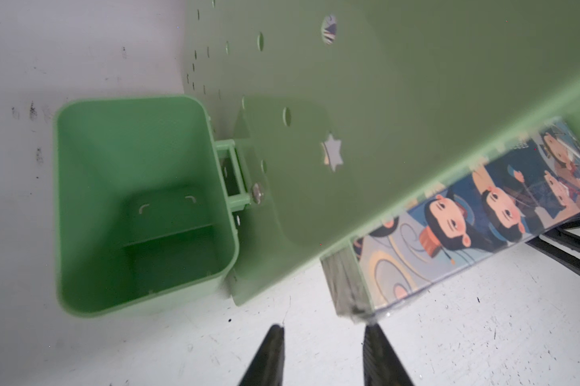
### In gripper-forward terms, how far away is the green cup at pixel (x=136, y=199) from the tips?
Approximately 4.4 inches

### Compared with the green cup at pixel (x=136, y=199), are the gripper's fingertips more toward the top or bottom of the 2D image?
Bottom

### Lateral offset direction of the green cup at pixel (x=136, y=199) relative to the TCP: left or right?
Left

